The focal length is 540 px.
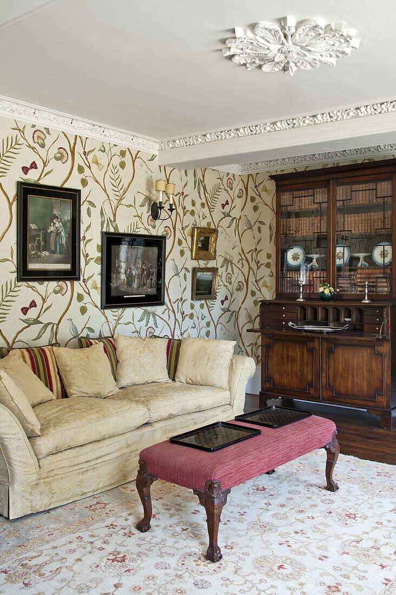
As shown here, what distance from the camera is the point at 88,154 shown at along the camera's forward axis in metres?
5.07

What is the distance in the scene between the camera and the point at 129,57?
349 centimetres

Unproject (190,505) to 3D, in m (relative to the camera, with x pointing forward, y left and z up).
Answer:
(3.45, 0.05, -1.32)

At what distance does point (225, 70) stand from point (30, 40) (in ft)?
4.11

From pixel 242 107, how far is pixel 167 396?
2447 mm

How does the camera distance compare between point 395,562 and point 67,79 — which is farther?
point 67,79

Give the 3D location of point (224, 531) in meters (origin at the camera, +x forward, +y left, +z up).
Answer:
(3.08, -0.15, -1.32)

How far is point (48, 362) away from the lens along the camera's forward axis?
426 cm

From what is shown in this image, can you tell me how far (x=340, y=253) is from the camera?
5859 millimetres

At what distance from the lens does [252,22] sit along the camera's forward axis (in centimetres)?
301

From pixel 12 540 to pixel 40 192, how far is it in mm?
2806

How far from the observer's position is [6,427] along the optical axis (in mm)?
3109

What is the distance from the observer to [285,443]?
3297mm

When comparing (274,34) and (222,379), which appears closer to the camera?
(274,34)

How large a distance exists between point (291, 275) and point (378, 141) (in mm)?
1994

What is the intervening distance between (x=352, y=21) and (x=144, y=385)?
3.18 m

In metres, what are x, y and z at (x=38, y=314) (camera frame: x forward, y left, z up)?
(4.68, 1.38, -0.15)

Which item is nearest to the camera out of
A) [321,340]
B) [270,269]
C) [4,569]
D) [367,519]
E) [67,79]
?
[4,569]

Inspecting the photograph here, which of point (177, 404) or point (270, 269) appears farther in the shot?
point (270, 269)

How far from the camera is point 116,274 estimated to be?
535cm

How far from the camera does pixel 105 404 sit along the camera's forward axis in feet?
12.9

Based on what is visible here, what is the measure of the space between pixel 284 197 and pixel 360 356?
80.6 inches

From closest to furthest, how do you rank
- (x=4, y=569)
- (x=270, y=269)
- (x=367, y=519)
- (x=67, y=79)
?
1. (x=4, y=569)
2. (x=367, y=519)
3. (x=67, y=79)
4. (x=270, y=269)
